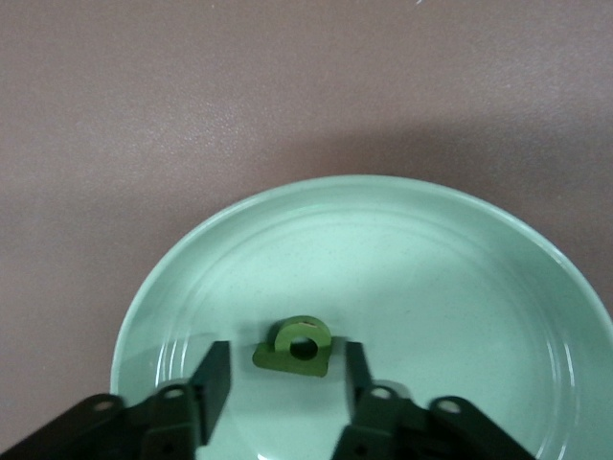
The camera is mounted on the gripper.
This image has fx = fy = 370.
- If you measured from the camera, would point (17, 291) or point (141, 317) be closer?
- point (141, 317)
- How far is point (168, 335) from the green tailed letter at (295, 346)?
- about 5.5 cm
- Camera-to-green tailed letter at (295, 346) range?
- about 15.9 cm
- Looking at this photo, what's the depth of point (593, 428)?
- about 14.2 cm
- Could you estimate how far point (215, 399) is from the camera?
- about 13.4 cm
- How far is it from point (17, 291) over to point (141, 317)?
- about 7.8 cm
